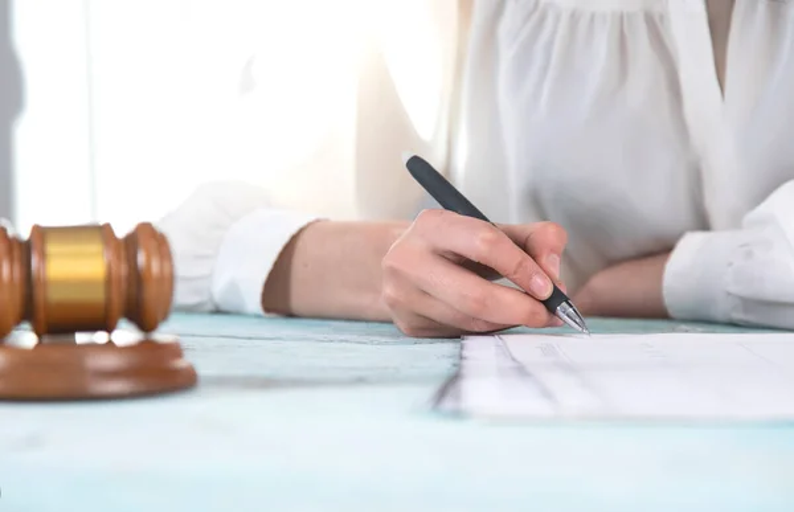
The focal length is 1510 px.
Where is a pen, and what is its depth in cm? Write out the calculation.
Location: (471, 211)
Opposite edges: (402, 154), (589, 334)
Size in pixels = √((589 - 402)² + (334 - 154)²) = 260 px
Physical size ≈ 13.0 cm
Distance = focal length · physical size / size in pixels = 1510 · 13.0 / 260 = 75.5 cm
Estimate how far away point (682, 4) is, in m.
1.009
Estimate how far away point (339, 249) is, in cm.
88.9
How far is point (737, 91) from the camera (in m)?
0.992
